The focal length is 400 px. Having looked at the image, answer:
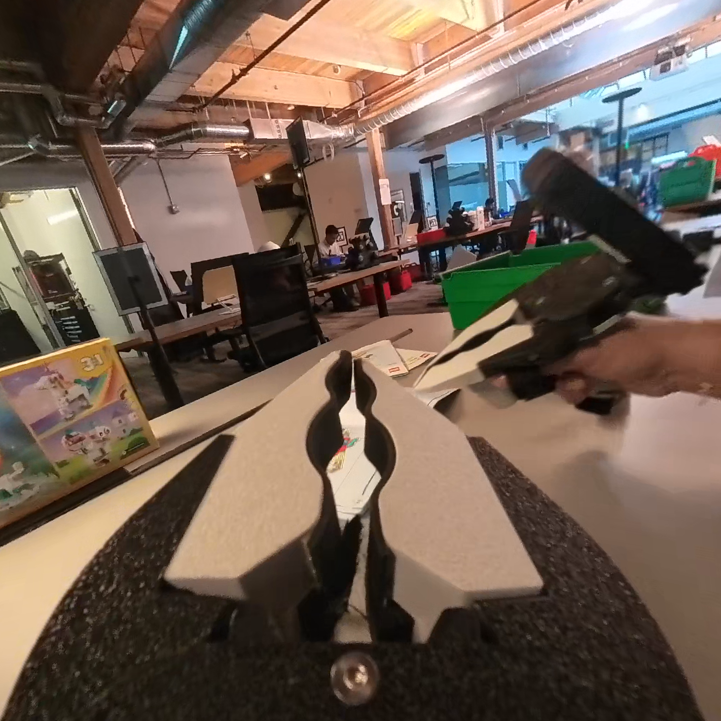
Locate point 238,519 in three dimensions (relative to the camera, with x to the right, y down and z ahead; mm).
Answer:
(-23, 31, 71)

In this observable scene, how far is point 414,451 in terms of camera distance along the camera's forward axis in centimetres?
9.0

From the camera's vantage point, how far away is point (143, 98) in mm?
4085

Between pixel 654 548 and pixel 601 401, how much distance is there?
125 millimetres

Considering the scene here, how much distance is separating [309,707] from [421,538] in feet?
0.11

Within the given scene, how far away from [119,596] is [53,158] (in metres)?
6.49

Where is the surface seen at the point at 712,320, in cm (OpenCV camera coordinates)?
(23.0, -2.2, 26.8)

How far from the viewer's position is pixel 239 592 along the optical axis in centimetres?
5.9

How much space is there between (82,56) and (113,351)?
4.72 meters

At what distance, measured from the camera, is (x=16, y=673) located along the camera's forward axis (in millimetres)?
201

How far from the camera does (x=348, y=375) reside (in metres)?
0.12

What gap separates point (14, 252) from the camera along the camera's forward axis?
4957 mm

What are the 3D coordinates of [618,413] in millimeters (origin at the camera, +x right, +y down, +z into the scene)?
(225, 51, 347)

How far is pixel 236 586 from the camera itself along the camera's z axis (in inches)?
2.34

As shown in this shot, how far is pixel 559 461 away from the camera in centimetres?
29.8

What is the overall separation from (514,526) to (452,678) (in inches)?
1.27

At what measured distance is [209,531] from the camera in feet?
0.23
